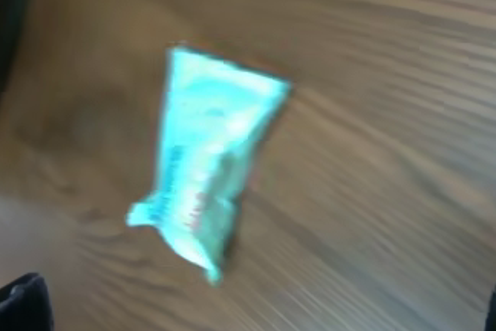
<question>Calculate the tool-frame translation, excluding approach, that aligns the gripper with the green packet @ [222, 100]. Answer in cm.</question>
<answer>2.9 cm left / 4.4 cm down.</answer>
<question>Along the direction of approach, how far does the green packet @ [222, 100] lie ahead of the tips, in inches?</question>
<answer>8.3 in.</answer>
